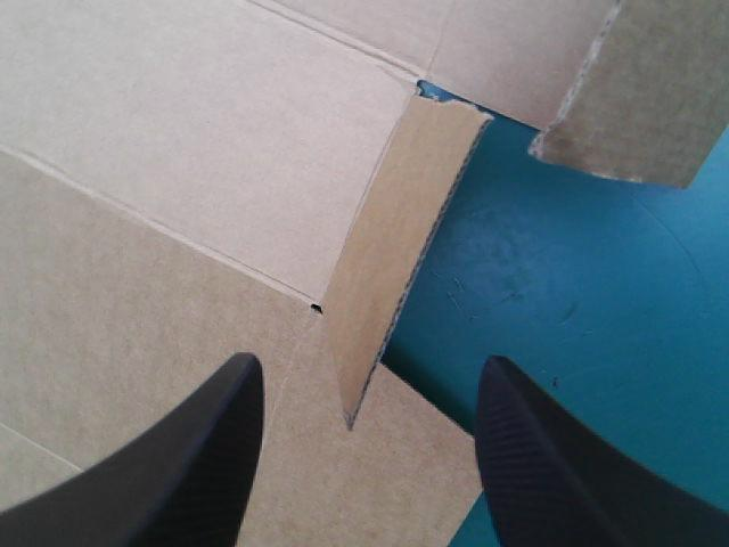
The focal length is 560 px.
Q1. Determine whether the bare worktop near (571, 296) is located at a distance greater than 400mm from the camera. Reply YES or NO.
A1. NO

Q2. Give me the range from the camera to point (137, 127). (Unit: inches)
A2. 10.1in

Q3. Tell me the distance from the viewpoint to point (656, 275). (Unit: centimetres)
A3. 20.8cm

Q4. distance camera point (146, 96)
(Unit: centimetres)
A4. 25.1cm

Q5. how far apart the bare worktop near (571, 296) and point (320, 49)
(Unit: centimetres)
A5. 13.8cm

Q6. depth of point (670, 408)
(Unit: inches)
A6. 8.7in

